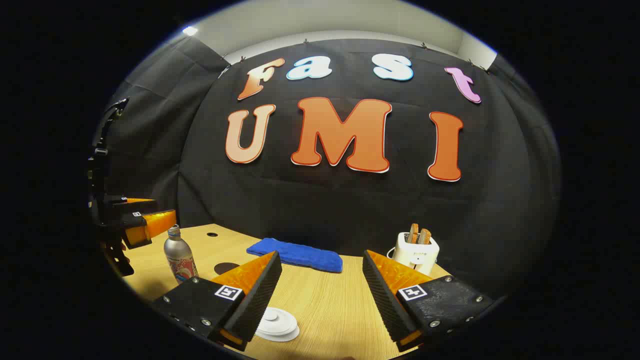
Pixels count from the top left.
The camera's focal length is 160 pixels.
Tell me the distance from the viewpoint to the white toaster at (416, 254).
Roughly 0.319 meters from the viewpoint.
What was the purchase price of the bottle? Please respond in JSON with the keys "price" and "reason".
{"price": null, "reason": "The purchase price of the bottle cannot be determined from the photo."}
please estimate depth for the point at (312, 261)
0.500 meters, roughly.
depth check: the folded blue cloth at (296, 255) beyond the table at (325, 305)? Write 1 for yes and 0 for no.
1
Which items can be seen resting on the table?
A bottle, a folded cloth, a toaster holding slices of bread and a round, flat object are resting on the table.
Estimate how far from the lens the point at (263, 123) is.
Somewhere near 0.662 meters.
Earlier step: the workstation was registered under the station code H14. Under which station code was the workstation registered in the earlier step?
The workstation was registered under the station code H14.
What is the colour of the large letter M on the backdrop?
The large letter M is orange.
